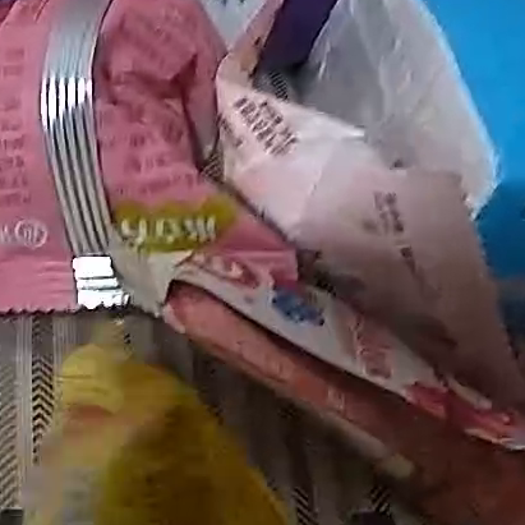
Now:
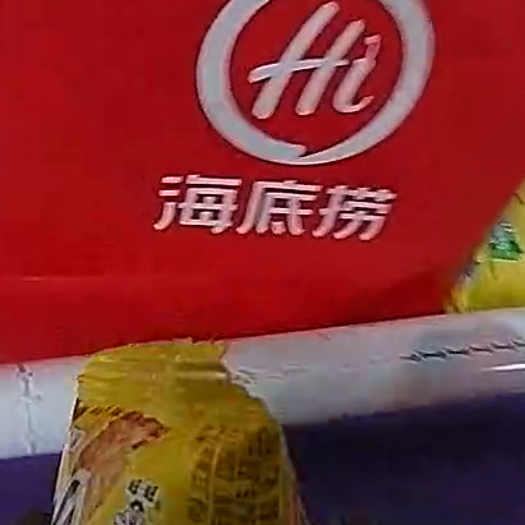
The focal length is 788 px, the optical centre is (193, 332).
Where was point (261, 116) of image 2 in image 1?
out of view
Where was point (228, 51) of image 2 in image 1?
out of view
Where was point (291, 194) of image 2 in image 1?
out of view
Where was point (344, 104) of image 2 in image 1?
out of view
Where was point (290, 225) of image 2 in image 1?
out of view
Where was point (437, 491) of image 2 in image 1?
out of view
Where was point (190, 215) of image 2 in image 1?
out of view
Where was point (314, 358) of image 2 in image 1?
out of view
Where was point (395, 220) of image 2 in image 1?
out of view
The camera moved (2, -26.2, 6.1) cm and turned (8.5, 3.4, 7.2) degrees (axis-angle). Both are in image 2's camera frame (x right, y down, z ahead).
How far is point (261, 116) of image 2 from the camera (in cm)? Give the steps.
Same point in image 1: out of view, so can't triangulate
Depth by eye ≈ 26.8 cm
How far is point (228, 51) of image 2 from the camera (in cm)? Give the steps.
Same point in image 1: out of view, so can't triangulate
Depth by eye ≈ 24.6 cm
